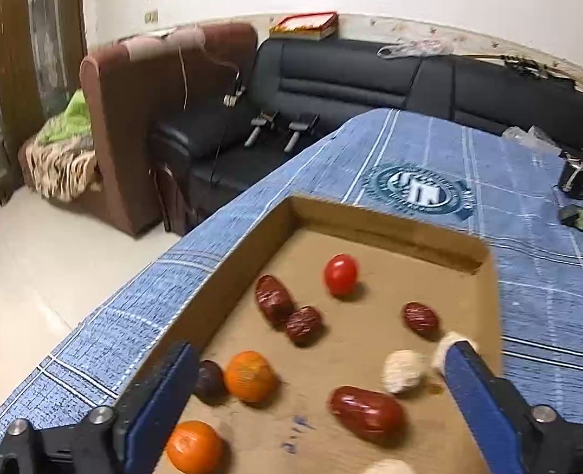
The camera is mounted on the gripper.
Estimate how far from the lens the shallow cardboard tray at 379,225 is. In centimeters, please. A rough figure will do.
Maybe 30 centimeters.
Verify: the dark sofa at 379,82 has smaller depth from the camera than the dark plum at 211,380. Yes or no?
No.
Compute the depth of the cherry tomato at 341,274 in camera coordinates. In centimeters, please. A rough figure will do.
The camera is 25 centimeters from the cherry tomato at 341,274.
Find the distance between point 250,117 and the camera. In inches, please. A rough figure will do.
56 inches.
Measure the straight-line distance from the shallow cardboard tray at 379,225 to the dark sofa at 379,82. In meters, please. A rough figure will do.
About 1.18 meters.
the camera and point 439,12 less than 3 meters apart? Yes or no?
Yes.
